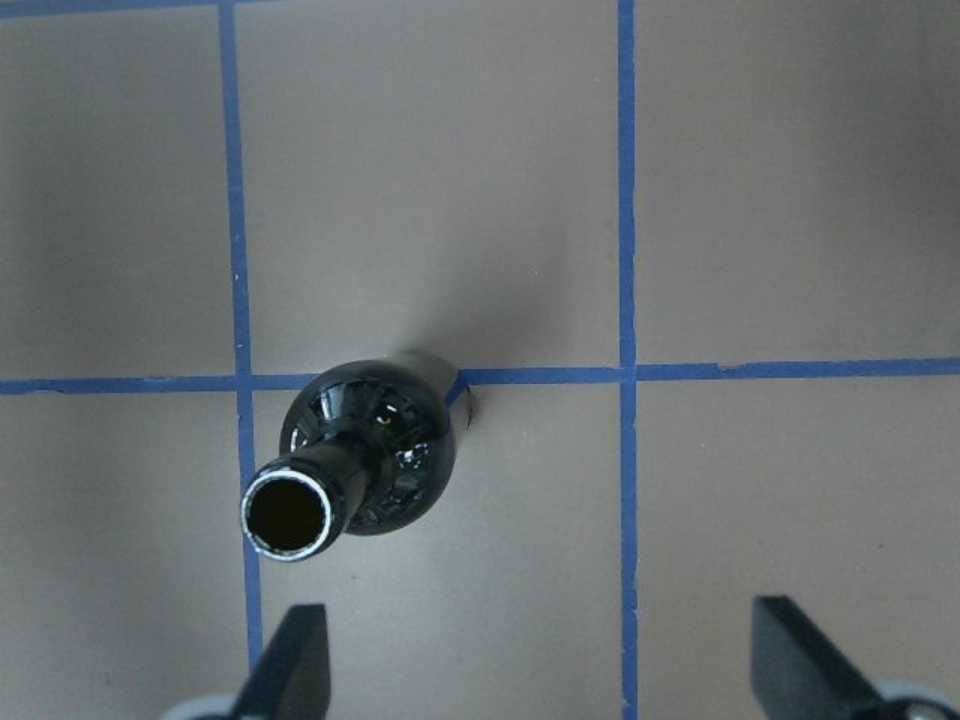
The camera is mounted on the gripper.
1. How far does the arm still need to advance before the fingertips are even with the bottle located at column 368, row 434? Roughly is fine.
roughly 10 cm
2. Along the hand's up/down axis, how far is the bottle located at column 368, row 434 from the gripper's pointing line? Roughly is fine.
2 cm up
3. Looking at the image, is the bottle located at column 368, row 434 situated on the gripper's left or right?
left
